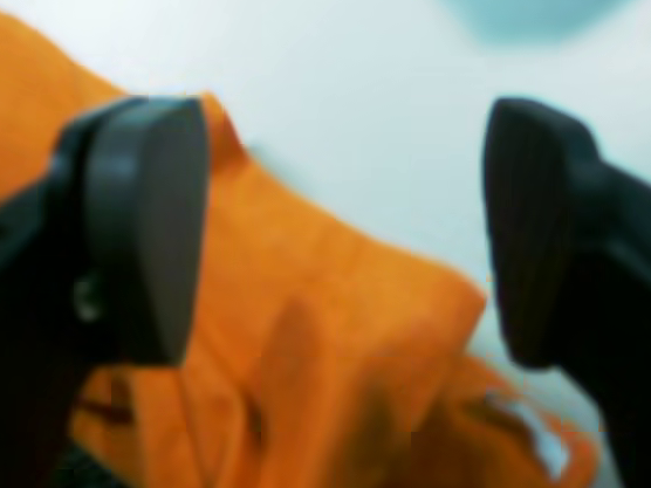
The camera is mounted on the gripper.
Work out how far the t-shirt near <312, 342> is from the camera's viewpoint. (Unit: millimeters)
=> About 206 millimeters
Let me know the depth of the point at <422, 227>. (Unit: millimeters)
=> About 235 millimeters
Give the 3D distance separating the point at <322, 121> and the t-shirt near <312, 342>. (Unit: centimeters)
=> About 8.2 centimeters
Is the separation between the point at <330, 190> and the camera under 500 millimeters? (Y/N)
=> Y
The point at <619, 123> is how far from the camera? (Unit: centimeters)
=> About 23.0 centimeters
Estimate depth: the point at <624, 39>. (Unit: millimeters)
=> About 230 millimeters
